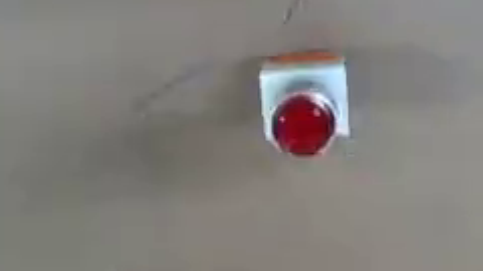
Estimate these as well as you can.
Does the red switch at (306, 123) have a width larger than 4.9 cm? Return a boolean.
False

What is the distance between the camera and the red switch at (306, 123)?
Roughly 30.3 cm from the viewpoint.

